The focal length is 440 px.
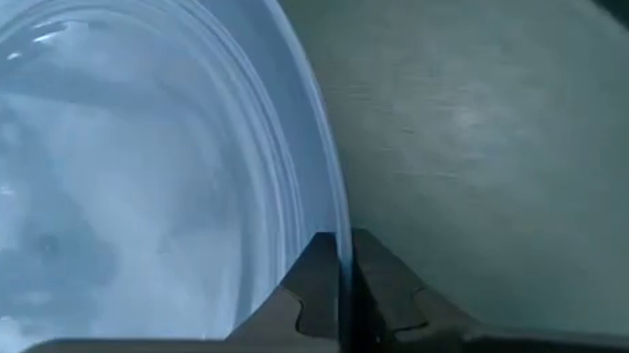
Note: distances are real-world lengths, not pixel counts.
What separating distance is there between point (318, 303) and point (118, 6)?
0.498 feet

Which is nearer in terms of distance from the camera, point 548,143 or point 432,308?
point 432,308

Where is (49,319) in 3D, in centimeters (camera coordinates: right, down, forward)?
(-10.3, 5.6, 16.3)

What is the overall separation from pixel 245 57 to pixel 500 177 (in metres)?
0.097

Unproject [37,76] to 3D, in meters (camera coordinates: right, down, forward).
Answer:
(-0.116, -0.042, 0.175)

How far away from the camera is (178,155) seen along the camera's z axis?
0.157 metres

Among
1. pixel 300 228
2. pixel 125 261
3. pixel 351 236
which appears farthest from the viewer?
pixel 125 261

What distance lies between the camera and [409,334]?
0.060 meters

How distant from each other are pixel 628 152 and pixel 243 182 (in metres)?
0.127

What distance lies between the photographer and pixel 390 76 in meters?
0.167

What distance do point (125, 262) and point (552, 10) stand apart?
0.178 meters

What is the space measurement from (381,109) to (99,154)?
0.358 feet

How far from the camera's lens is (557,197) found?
15.1 centimetres

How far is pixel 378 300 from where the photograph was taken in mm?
69

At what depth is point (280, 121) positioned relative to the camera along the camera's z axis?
0.467 feet

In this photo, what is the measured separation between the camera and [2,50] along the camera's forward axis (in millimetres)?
180

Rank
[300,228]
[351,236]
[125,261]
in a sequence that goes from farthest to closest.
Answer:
[125,261], [300,228], [351,236]

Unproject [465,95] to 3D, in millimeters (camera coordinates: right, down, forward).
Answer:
(54, -29, 161)

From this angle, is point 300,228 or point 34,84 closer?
point 300,228

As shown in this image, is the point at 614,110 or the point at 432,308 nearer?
the point at 432,308

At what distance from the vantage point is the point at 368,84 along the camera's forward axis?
16.8 cm

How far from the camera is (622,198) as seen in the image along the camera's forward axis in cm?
14.7

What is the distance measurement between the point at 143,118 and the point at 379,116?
0.292 ft
